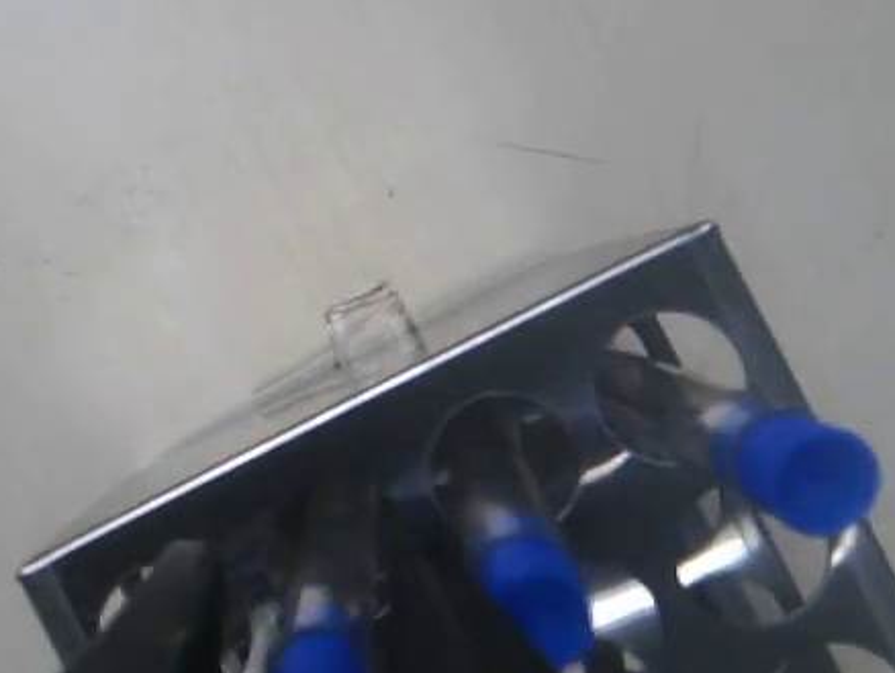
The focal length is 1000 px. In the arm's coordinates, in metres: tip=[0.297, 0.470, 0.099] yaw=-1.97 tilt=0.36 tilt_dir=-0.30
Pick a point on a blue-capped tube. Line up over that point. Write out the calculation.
Blue-capped tube: pixel (804, 469)
Going straight down, the gripper lands at: (309, 611)
Gap right in the image: about 0.051 m
Gap up in the image: about 0.020 m
Image right, in the arm's axes = (cos(yaw), sin(yaw)) = (cos(-1.97), sin(-1.97)) = (-0.389, -0.921)
Image up, in the arm's axes = (-sin(yaw), cos(yaw)) = (0.921, -0.389)
Move = gap right * image right + gap up * image up = 0.051 * (-0.389, -0.921) + 0.020 * (0.921, -0.389) = (-0.001, -0.055) m
Goal = tip + move = (0.297, 0.470) + (-0.001, -0.055) = (0.296, 0.415) m
Distance to move = sqrt((-0.001)^2 + (-0.055)^2) = 0.055 m
Lined up before the move (within 0.02 m)? 0.055 >= 0.02, so no
